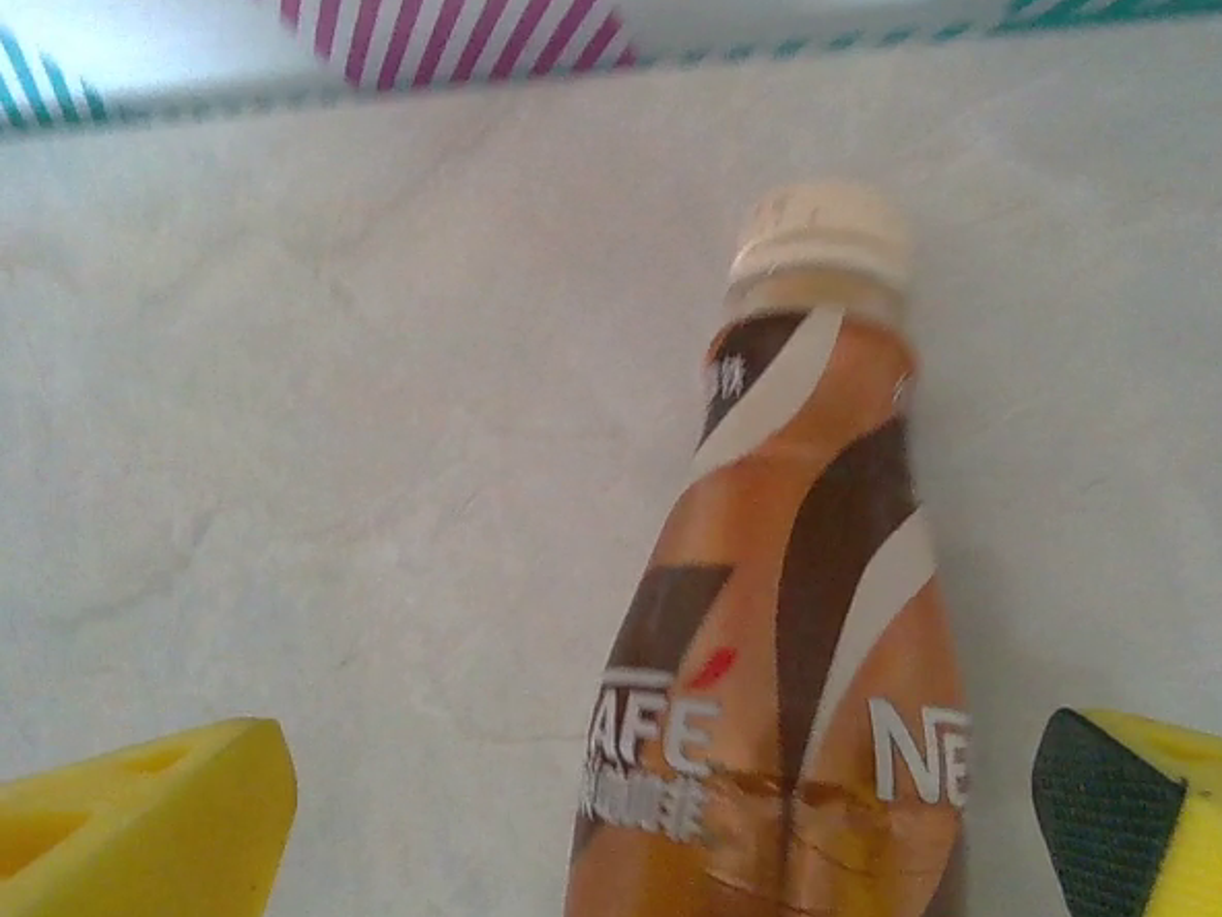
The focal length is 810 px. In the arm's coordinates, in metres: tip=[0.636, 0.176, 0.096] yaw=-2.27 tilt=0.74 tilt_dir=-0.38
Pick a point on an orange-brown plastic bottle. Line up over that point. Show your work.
Orange-brown plastic bottle: pixel (773, 798)
Where the gripper would land: (686, 746)
Error right in the image ≈ 0.011 m
Error up in the image ≈ -0.005 m
Image right, in the arm's axes = (cos(yaw), sin(yaw)) = (cos(-2.27), sin(-2.27)) = (-0.644, -0.765)
Image up, in the arm's axes = (-sin(yaw), cos(yaw)) = (0.765, -0.644)
Move = error right · image right + error up · image up = 0.011 · (-0.644, -0.765) + (-0.005) · (0.765, -0.644) = (-0.011, -0.005) m
Goal = tip + move = (0.636, 0.176) + (-0.011, -0.005) = (0.625, 0.171) m
Distance to move = √((-0.011)² + (-0.005)²) = 0.012 m
Lined up already (within 0.02 m)? 0.012 < 0.02, so yes
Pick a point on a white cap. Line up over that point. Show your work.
White cap: pixel (841, 226)
Where the gripper would land: (686, 746)
Error right in the image ≈ 0.022 m
Error up in the image ≈ 0.090 m
Image right, in the arm's axes = (cos(yaw), sin(yaw)) = (cos(-2.27), sin(-2.27)) = (-0.644, -0.765)
Image up, in the arm's axes = (-sin(yaw), cos(yaw)) = (0.765, -0.644)
Move = error right · image right + error up · image up = 0.022 · (-0.644, -0.765) + 0.090 · (0.765, -0.644) = (0.055, -0.075) m
Goal = tip + move = (0.636, 0.176) + (0.055, -0.075) = (0.691, 0.101) m
Distance to move = √(0.055² + (-0.075)²) = 0.093 m
Lined up already (within 0.02 m)? 0.093 ≥ 0.02, so no
